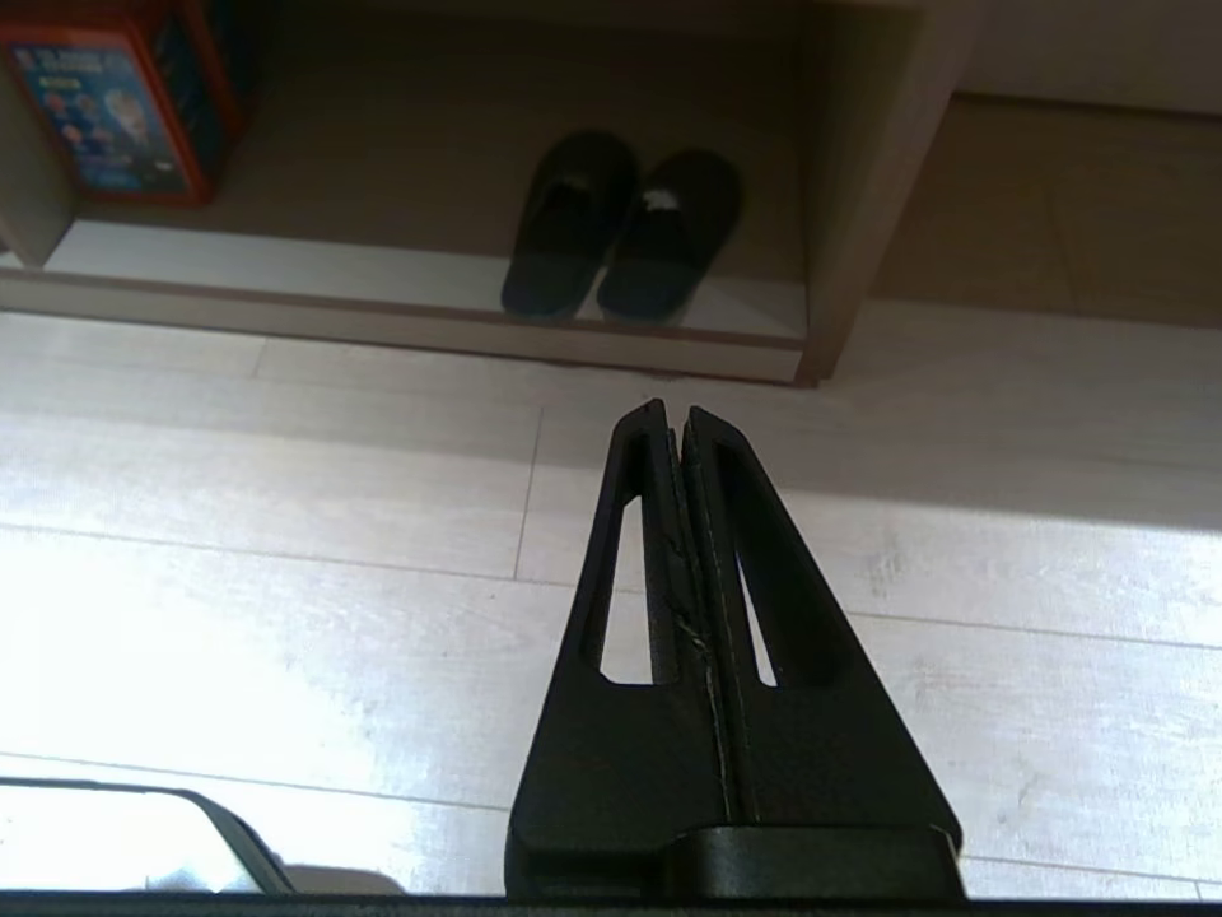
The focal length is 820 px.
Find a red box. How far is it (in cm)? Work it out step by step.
Pixel: (103, 59)
Edges: (45, 125), (200, 61)
Span in the image = √((200 − 45)² + (125 − 61)²) = 168 px
True span ≈ 16.4 cm
Distance from the camera = focal length × true span / span in the image = 820 × 16.4 / 168 = 80.0 cm
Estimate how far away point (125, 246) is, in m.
0.861
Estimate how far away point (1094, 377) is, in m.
0.912
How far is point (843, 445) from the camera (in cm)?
85.9
